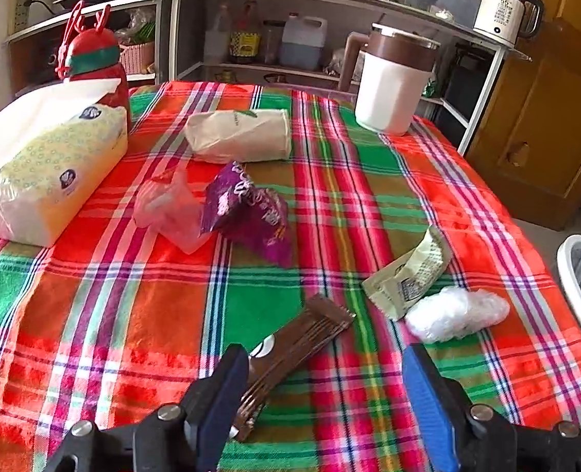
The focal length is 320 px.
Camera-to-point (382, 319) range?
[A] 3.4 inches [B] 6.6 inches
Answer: B
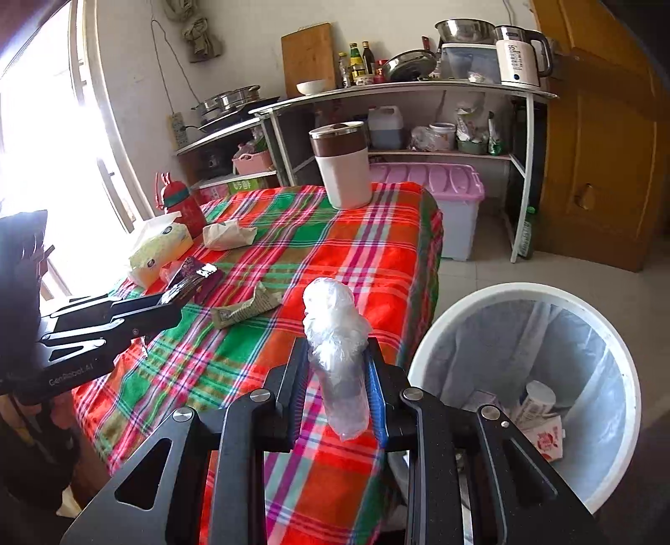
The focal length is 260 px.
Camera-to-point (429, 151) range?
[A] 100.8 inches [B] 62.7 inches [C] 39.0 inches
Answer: C
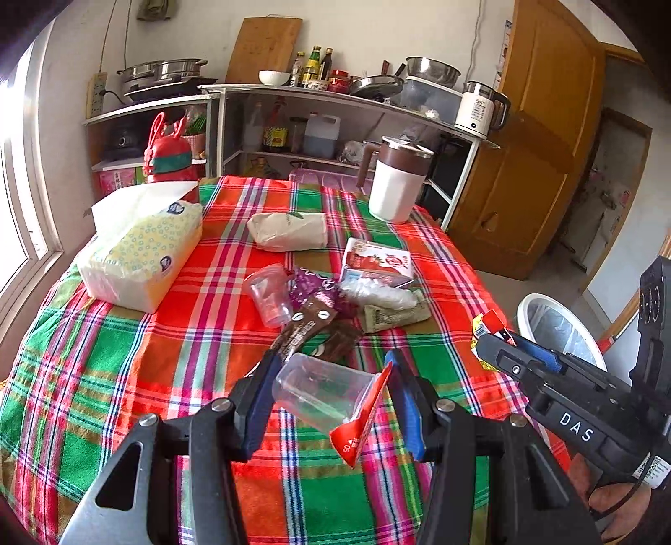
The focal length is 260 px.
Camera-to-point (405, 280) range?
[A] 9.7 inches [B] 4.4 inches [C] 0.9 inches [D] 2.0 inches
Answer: A
